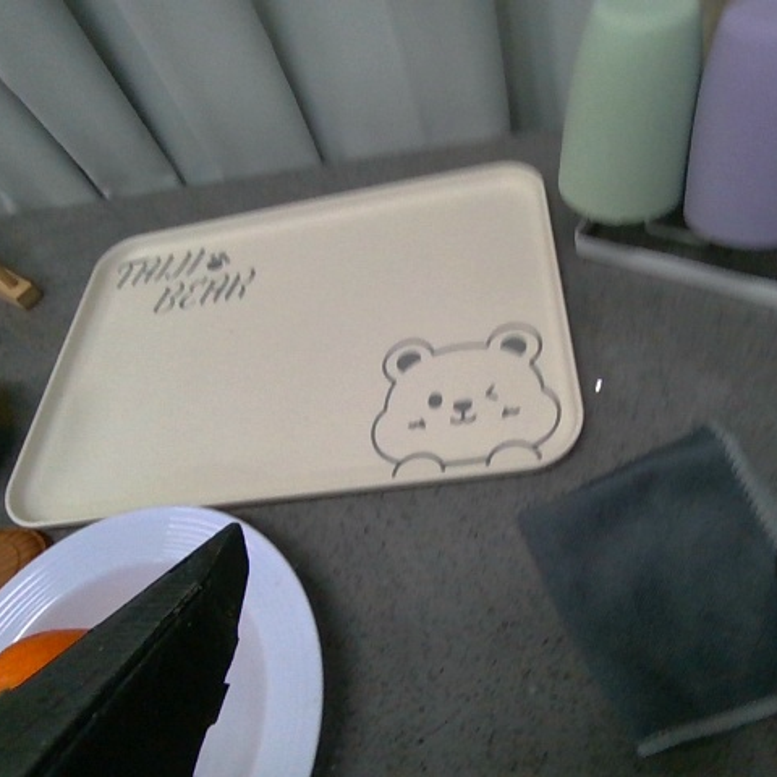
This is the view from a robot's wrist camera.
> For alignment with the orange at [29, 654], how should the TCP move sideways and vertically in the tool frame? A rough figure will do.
205 mm to the left, then 187 mm down
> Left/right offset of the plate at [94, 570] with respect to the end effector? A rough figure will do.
208 mm to the left
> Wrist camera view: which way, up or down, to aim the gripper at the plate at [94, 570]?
Down
